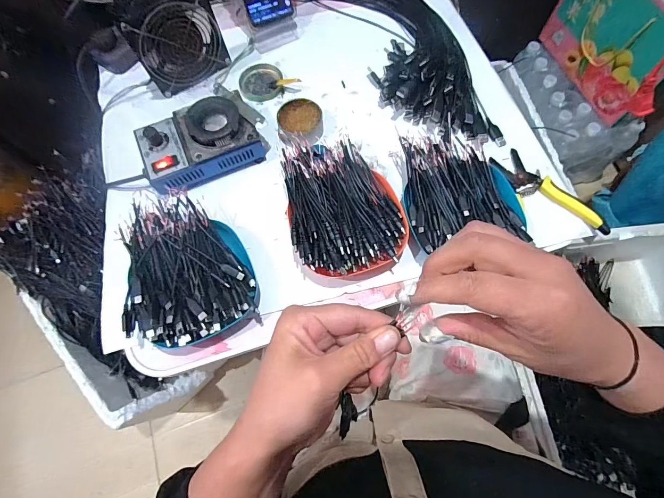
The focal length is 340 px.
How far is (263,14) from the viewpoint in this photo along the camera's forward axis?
55.2cm

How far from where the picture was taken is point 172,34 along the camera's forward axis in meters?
0.487

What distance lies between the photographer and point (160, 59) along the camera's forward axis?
19.70 inches

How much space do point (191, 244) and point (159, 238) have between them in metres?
0.034

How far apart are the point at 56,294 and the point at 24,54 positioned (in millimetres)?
441

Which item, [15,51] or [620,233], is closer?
[15,51]

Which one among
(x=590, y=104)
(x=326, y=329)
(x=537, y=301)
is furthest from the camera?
(x=590, y=104)

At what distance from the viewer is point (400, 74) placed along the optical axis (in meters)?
0.485

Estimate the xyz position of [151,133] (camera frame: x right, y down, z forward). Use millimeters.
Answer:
(-231, -148, 456)

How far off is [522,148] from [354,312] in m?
0.400

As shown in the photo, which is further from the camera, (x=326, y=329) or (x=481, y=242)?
(x=326, y=329)

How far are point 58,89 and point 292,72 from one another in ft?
1.407

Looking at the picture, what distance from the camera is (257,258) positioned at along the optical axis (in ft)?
1.450

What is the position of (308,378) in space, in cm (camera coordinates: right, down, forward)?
(-1.3, 7.7, 20.1)

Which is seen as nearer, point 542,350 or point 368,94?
point 542,350

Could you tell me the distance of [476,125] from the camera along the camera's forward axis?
477 mm

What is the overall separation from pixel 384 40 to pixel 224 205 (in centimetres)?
36.8

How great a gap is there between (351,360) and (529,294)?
0.354 feet

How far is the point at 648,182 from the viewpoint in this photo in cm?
67.6

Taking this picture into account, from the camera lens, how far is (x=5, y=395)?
0.924 meters

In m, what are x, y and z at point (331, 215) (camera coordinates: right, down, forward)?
(0.000, -0.039, 0.404)

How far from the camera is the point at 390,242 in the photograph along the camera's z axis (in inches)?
15.75

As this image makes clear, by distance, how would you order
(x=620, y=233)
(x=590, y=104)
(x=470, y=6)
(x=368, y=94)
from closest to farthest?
(x=368, y=94) < (x=620, y=233) < (x=590, y=104) < (x=470, y=6)
